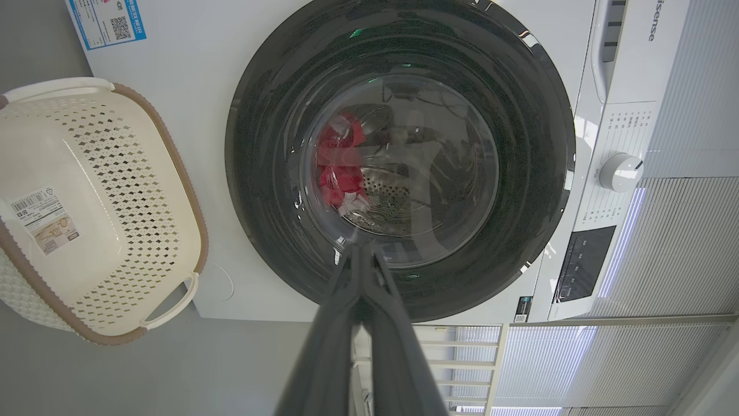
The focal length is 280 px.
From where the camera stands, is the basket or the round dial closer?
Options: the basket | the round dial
the round dial

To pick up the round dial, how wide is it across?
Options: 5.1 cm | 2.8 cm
5.1 cm

